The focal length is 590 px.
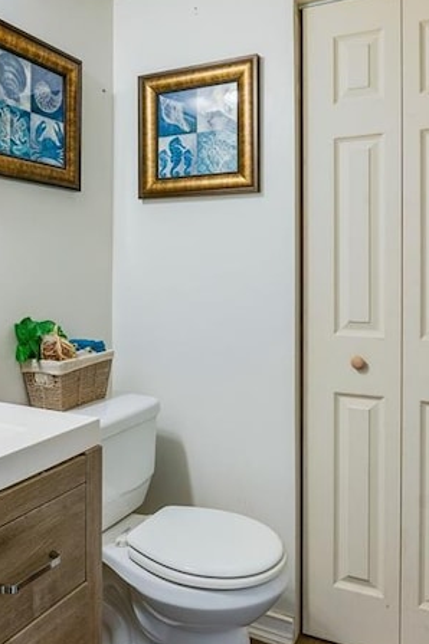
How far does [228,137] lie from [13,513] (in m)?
1.38

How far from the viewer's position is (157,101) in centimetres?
207

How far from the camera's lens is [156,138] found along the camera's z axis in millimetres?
2077

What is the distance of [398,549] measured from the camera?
1.92 metres

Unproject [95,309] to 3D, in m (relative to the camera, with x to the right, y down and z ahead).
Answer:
(-0.44, -0.05, 2.14)

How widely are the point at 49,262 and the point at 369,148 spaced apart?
1.08 metres

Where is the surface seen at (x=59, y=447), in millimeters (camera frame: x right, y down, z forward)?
(-308, 243, 1169)

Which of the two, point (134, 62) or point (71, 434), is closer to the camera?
point (71, 434)

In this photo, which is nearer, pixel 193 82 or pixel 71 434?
pixel 71 434

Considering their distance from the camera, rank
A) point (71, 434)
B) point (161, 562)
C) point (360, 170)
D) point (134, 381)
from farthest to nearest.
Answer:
point (134, 381), point (360, 170), point (161, 562), point (71, 434)

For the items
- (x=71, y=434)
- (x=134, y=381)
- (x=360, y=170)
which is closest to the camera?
(x=71, y=434)

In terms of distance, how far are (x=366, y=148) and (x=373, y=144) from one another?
0.02 meters

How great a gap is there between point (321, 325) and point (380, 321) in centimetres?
19

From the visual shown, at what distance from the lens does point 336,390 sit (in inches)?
77.6

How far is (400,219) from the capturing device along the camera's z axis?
1.83 metres

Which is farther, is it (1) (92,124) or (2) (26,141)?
(1) (92,124)

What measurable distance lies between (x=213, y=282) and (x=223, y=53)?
787 millimetres

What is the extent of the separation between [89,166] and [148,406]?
34.6 inches

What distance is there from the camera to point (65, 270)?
1962mm

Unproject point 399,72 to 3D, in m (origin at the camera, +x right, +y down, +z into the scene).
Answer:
(0.56, -0.77, 1.78)

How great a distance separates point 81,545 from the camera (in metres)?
1.25

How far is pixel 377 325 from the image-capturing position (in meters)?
1.90

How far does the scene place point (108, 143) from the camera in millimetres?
2152
